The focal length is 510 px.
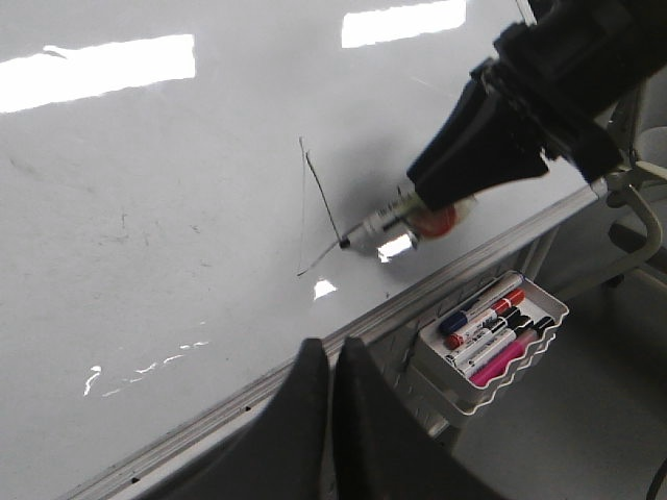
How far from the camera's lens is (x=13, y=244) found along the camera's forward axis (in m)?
0.23

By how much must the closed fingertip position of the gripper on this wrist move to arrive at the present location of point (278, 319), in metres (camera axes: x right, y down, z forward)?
(-0.031, 0.019, 0.178)

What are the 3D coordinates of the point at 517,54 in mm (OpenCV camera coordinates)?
(100, -96, 284)

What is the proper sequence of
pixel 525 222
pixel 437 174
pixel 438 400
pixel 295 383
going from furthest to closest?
pixel 438 400
pixel 525 222
pixel 437 174
pixel 295 383

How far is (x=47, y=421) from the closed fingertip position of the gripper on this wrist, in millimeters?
167

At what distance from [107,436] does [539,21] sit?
0.30 m

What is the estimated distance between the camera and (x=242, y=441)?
0.241 ft

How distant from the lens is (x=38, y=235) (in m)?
0.23

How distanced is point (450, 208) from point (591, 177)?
90 mm

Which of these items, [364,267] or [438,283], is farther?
[438,283]

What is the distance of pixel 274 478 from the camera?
0.06 m

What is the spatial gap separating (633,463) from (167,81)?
1.58m

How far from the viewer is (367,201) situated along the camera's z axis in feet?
1.16

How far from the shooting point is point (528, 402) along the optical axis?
58.15 inches

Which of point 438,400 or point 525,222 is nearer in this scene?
point 525,222

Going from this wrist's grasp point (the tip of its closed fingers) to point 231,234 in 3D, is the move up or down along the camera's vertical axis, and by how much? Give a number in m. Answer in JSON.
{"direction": "up", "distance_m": 0.030}

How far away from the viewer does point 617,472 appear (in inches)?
53.18

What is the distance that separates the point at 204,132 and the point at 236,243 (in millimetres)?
65

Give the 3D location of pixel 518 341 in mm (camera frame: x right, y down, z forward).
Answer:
(205, 124, 575)

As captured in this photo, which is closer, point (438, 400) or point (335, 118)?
point (335, 118)

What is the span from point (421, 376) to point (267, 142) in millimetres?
344

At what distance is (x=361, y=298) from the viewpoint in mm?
332

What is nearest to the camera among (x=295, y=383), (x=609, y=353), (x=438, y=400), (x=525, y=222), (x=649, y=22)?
(x=295, y=383)

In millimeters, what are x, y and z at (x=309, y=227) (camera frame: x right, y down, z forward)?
(-16, -1, 321)

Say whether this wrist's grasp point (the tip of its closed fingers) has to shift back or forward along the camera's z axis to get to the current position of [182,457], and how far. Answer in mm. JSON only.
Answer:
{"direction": "forward", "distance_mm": 131}

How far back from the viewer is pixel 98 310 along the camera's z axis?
241 millimetres

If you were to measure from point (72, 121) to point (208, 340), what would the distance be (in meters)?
0.13
